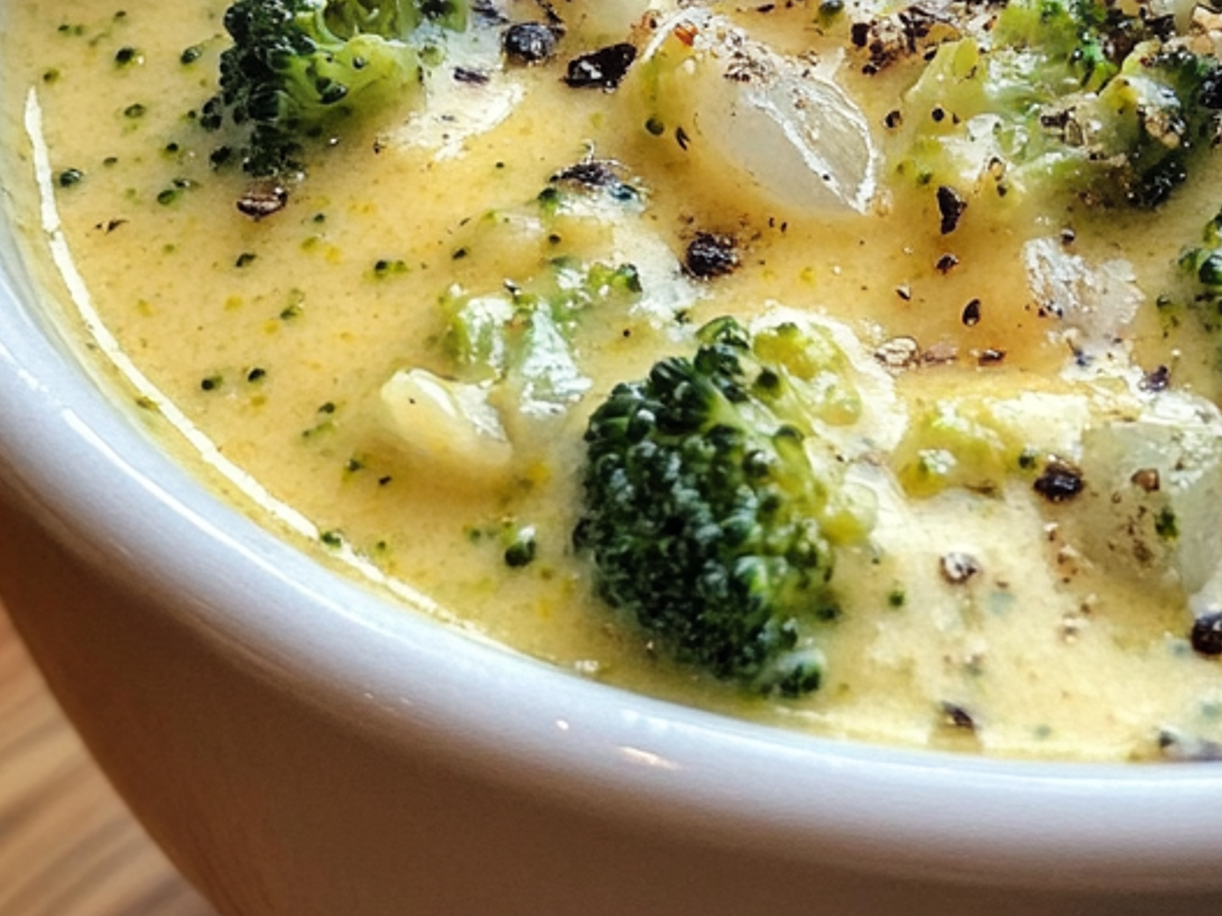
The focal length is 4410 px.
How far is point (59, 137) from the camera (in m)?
0.274
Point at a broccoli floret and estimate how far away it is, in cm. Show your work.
Location: (717, 518)
Edges: (673, 360), (764, 692)
Size in pixels = √((764 − 673)² + (692 − 360)²) = 344 px
True size ≈ 1.9 cm
Distance from the camera = focal length × true size / size in pixels = 4410 × 1.9 / 344 = 24.4 cm
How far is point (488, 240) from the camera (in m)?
0.265
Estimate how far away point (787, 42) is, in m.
0.280
